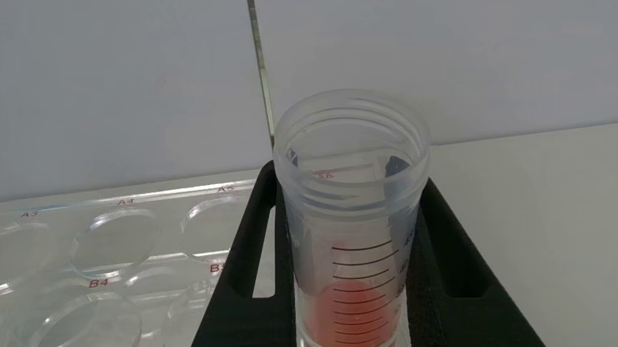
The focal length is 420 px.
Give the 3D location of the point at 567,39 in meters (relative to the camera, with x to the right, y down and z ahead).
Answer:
(0.158, -0.081, 0.255)

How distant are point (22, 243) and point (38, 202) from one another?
3.9 cm

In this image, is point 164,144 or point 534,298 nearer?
point 534,298

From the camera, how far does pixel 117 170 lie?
278mm

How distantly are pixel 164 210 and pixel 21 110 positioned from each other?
0.10m

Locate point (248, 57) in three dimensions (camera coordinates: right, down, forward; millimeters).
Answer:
(-34, -65, 238)

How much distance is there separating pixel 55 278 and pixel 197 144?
0.362ft

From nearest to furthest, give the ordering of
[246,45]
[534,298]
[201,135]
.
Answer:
[534,298] < [246,45] < [201,135]

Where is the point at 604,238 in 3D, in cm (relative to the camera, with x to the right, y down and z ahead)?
(16.3, 3.6, 22.9)

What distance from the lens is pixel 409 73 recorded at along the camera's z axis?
0.26 m

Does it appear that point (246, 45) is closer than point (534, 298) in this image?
No

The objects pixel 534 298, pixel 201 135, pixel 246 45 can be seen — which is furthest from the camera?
pixel 201 135

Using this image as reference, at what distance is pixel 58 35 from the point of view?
220 millimetres

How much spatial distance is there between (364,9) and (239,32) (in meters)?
0.07

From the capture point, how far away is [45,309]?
0.21m

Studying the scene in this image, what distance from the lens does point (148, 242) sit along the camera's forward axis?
236 mm

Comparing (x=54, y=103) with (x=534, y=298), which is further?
(x=54, y=103)

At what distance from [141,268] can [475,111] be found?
22.8cm

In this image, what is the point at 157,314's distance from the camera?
19.6 centimetres

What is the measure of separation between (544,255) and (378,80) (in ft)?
0.45

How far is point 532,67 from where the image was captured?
0.26 metres

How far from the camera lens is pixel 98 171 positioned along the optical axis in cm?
27.6

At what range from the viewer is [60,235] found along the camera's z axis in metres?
0.25
